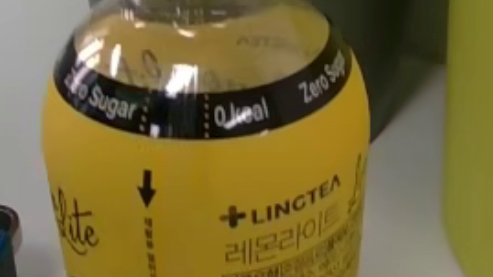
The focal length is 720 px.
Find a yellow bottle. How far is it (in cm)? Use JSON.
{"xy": [208, 276], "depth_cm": 11.9}
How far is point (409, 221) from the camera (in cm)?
32.7
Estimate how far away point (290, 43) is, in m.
0.12
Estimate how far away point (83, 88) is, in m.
0.12
